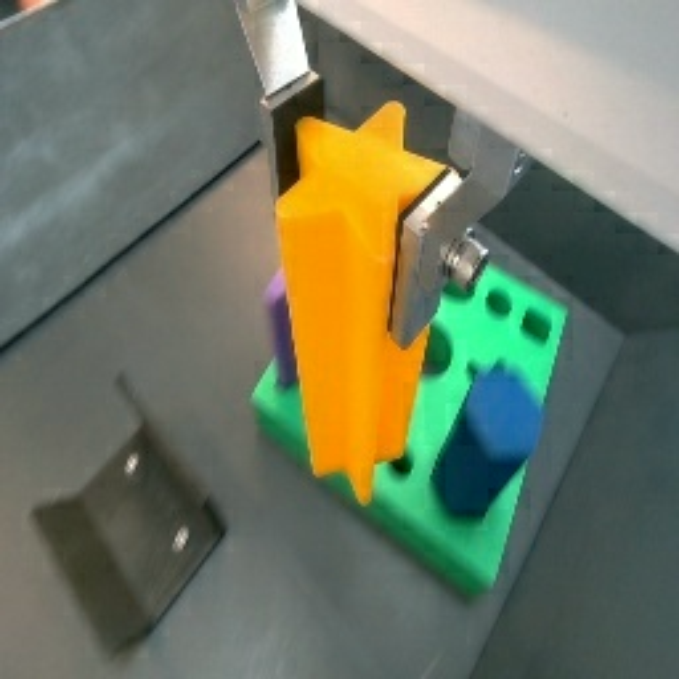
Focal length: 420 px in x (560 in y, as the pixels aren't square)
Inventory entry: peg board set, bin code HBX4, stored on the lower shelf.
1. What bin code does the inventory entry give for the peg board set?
The bin code for the peg board set is HBX4.
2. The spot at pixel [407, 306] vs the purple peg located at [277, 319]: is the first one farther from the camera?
no
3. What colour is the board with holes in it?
The board with holes is green.
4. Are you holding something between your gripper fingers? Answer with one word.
Yes
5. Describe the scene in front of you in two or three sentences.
My gripper is holding a star-shaped block above a board with holes of different shapes. Other pegs stand on the board, and a dark bent bracket with two screws is fixed to the grey surface nearby.
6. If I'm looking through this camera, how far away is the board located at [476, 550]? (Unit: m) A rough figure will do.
0.32
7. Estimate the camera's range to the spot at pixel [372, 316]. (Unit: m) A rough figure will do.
0.13
